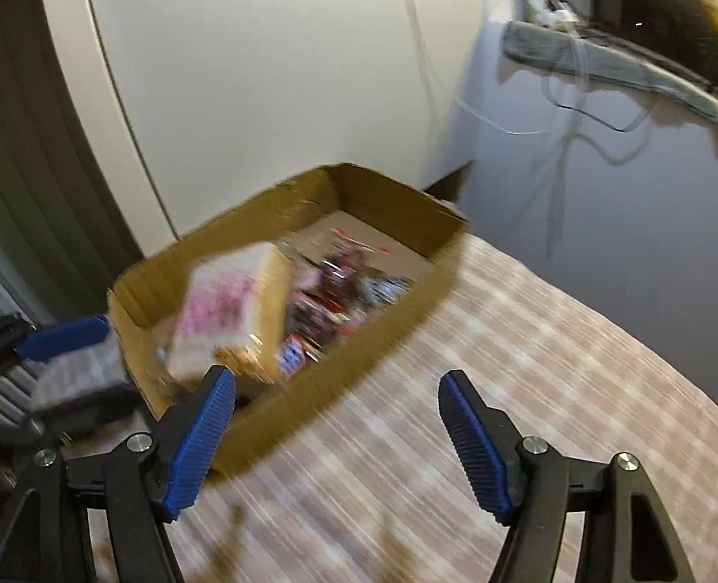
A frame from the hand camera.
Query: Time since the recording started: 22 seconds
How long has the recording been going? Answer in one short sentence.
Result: The recording has been going for 22 seconds.
Query: What's the as-the-crow-flies distance from the spot at (235, 315) to the surface at (431, 150)? A rough figure will do.
Result: Just about 20 in.
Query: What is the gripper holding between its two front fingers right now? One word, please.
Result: Nothing
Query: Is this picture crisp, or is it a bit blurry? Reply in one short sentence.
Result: The picture is a bit blurry.
Query: Checking: how far is the checked cloth at (502, 378) from my camera right now? A rough figure will do.
Result: Depth: 9 in.
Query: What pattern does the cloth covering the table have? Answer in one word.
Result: Checked
